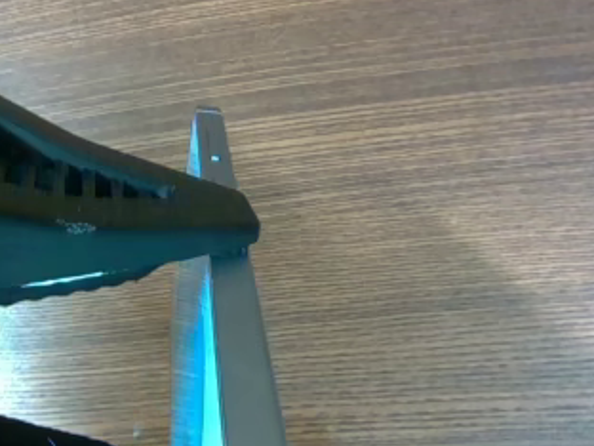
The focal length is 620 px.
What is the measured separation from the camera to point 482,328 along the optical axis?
0.957 ft

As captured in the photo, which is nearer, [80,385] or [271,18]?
[80,385]

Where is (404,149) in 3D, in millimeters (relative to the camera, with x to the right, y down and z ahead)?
(49, -34, 308)

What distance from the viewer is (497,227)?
30.2 centimetres

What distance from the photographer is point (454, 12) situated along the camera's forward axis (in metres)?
0.324

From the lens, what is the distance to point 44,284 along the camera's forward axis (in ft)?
0.266

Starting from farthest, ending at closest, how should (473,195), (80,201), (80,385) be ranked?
(473,195) → (80,385) → (80,201)

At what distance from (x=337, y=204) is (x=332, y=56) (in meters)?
0.075

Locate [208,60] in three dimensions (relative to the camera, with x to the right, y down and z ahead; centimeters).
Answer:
(-4.5, -8.2, 31.5)

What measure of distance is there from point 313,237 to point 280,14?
11.5 centimetres

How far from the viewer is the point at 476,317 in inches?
11.52

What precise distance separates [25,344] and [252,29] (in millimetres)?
193

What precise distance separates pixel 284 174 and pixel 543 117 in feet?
0.401

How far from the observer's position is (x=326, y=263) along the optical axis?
11.61 inches

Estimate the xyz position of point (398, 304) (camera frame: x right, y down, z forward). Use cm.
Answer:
(4.5, 3.7, 29.2)

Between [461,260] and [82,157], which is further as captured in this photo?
[461,260]

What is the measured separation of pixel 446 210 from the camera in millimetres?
302

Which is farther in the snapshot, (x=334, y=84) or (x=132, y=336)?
(x=334, y=84)

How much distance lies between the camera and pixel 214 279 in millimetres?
96

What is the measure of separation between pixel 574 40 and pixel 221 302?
287mm

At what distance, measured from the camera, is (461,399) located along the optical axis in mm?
285

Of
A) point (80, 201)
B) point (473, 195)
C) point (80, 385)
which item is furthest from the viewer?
point (473, 195)

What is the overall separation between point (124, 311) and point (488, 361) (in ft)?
0.548
